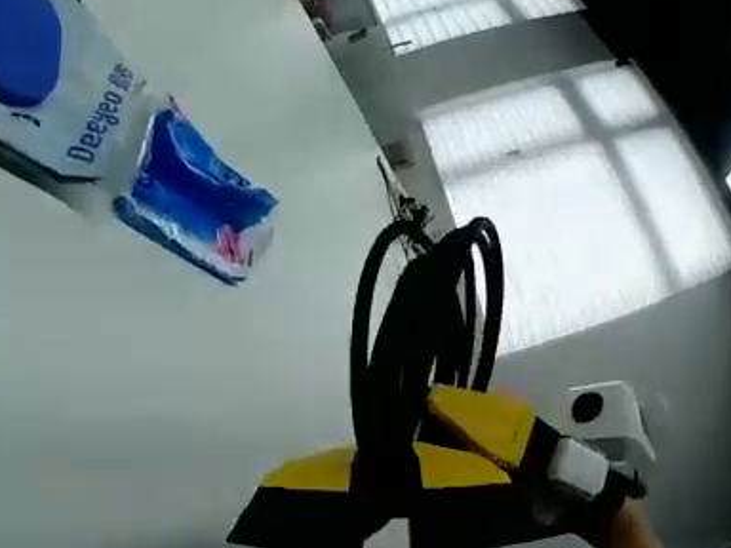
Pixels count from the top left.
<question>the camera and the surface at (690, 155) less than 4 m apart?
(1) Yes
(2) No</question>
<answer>1</answer>
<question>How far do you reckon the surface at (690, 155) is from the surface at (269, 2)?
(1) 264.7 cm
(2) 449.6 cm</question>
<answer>1</answer>
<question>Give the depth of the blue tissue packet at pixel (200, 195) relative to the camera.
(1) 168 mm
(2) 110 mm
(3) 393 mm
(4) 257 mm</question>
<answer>4</answer>
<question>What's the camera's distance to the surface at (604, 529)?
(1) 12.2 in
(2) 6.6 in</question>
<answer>2</answer>
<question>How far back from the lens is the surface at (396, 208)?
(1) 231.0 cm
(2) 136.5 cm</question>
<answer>2</answer>
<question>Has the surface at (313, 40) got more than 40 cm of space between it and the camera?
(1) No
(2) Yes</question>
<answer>2</answer>
